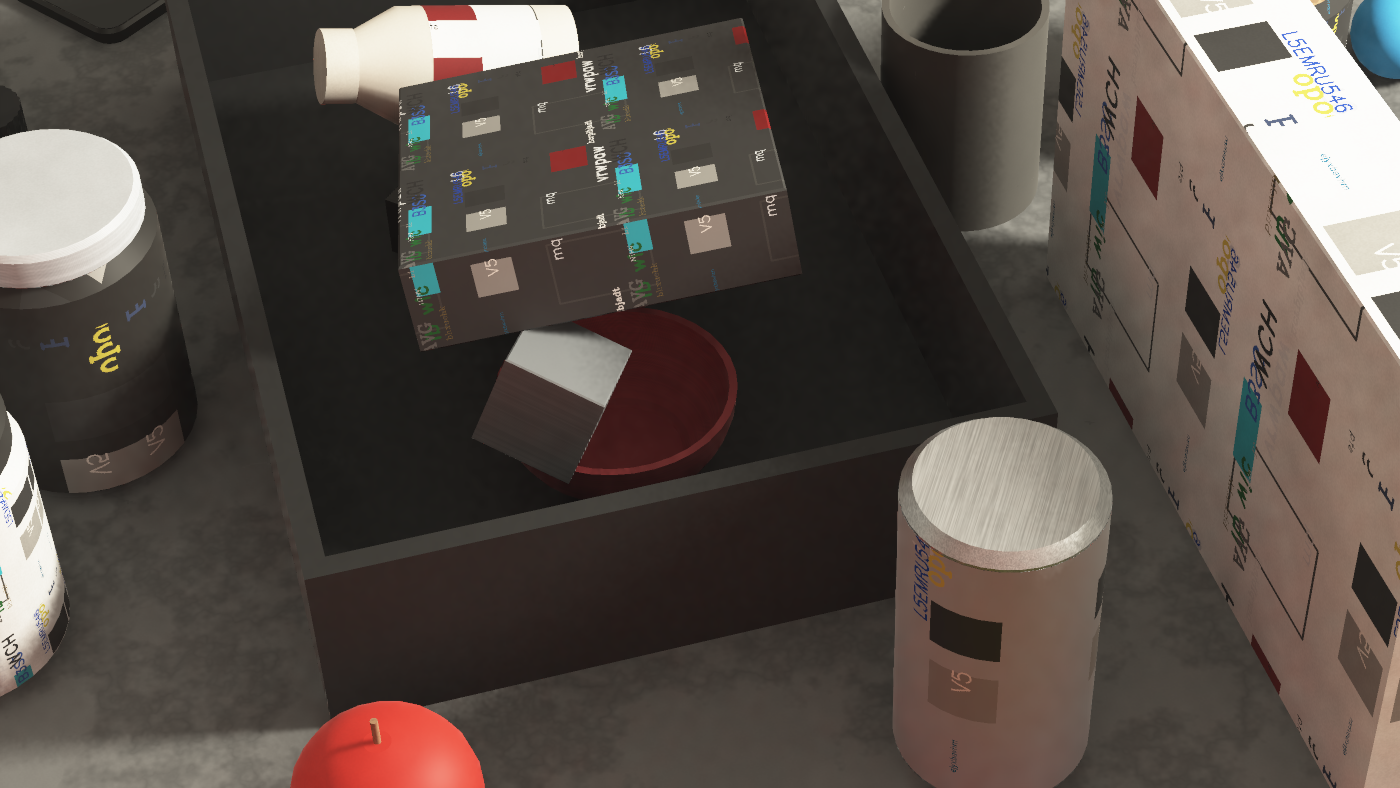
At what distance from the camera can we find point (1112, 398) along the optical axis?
1.061 metres

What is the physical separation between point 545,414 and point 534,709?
0.102m

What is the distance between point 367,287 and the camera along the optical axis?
111.6 centimetres

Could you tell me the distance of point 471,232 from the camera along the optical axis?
0.967 meters

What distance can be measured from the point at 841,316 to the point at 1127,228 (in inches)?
5.37

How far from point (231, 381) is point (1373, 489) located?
457 mm

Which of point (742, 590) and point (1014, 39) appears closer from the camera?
point (742, 590)

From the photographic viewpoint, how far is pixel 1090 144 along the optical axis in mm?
1025

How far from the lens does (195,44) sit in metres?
1.116

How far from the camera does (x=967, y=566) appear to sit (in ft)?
2.766

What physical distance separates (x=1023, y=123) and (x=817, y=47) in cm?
9.3

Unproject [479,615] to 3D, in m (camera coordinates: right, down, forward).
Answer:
(-0.074, 0.075, 0.939)

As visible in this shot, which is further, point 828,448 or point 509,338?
point 509,338

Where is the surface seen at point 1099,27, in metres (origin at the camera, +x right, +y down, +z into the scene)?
(0.142, -0.130, 0.989)

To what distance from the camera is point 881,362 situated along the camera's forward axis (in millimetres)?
1075

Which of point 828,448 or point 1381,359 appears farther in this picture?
point 828,448

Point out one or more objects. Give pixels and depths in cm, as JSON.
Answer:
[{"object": "box", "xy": [588, 186], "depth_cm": 98.0}, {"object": "bottle", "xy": [432, 49], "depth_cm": 109.9}]

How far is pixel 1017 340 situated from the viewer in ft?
3.201
